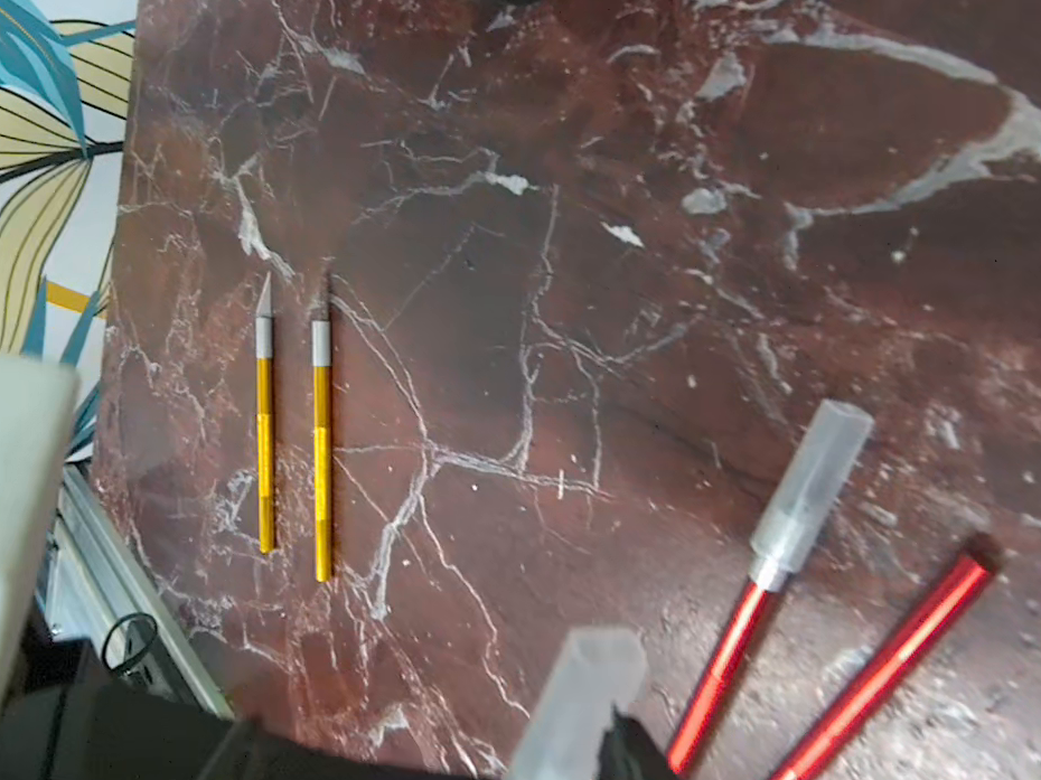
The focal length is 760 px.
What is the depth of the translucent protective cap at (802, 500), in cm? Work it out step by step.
Real size ≈ 4.8 cm
Edges: (760, 585), (850, 405)
Size in pixels = √((850 - 760)² + (585 - 405)²) = 201 px
Distance from the camera = focal length · real size / size in pixels = 760 · 4.8 / 201 = 18.1 cm
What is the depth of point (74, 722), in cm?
12.7
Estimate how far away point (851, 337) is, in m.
0.184
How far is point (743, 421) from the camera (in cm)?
20.4
